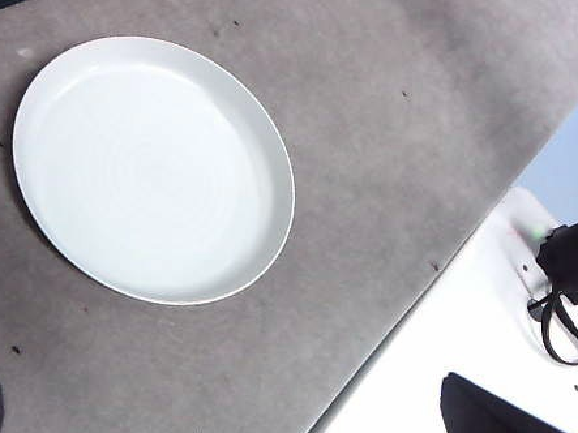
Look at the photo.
**Question:** What's the minimum gripper opening that fits around the plate (metres)? Leave out the unit.
**Answer:** 0.188

**Question:** Say the depth of the plate. In metres, please. Leave out the unit.
**Answer:** 0.388

